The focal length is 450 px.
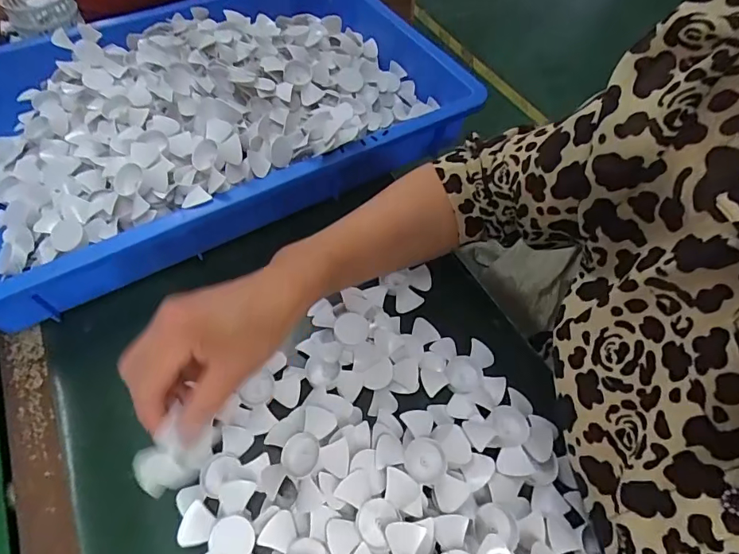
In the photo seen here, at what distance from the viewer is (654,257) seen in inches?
10.19

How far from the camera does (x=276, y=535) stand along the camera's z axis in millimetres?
328

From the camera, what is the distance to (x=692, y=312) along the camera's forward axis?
0.240 metres

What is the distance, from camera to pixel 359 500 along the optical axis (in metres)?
0.331

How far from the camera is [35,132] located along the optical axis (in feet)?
1.614

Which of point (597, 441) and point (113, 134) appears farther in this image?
point (113, 134)

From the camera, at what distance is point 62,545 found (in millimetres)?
333

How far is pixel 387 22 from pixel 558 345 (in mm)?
491

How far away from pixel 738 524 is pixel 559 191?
0.199 m

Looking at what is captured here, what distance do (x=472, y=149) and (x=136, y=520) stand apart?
1.308ft

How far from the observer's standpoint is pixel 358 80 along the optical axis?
0.528 meters

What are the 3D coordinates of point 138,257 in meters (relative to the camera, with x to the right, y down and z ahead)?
(-0.219, -0.019, 0.417)

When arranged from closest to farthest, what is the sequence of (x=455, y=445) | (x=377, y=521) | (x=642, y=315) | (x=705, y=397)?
(x=705, y=397), (x=642, y=315), (x=377, y=521), (x=455, y=445)

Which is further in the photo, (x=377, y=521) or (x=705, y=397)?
(x=377, y=521)

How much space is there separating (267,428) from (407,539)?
0.446ft

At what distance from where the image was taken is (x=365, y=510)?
1.076ft

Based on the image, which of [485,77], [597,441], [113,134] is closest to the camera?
[597,441]

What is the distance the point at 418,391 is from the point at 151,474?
0.704 feet

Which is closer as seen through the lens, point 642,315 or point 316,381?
point 642,315

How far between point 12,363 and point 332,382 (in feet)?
0.955

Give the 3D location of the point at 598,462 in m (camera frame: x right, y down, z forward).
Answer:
(0.142, 0.114, 0.292)

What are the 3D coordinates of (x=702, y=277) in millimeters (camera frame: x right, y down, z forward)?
(166, -1, 232)

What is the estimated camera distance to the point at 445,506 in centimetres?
34.2
